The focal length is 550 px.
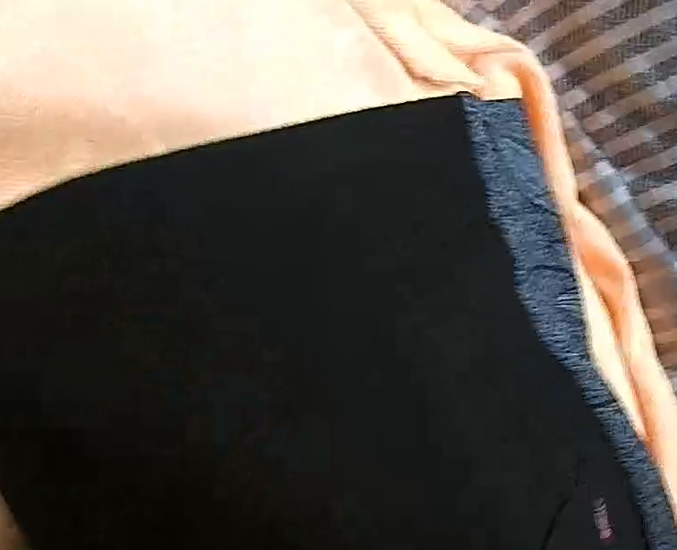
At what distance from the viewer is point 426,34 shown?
188 millimetres

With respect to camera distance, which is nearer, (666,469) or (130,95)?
(130,95)

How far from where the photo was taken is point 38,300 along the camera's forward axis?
9.3cm

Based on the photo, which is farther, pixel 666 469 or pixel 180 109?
pixel 666 469

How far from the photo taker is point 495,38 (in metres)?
0.197

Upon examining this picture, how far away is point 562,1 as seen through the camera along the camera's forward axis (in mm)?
179

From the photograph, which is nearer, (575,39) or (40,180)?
(40,180)

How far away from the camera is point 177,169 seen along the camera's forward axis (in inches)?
4.54

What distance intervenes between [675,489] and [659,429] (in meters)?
0.038

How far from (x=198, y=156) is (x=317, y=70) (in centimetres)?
5.6

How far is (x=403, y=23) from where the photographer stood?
0.603 feet

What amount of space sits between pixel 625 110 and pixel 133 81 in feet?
0.554

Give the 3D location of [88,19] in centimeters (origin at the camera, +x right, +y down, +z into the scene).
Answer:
(-5.9, -6.3, 11.1)

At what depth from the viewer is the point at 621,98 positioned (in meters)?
0.184

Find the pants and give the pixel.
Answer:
(281, 372)

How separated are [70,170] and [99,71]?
1.01 inches

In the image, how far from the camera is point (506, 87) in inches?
7.76

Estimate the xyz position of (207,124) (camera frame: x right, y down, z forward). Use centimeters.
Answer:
(-3.2, -3.7, 12.7)
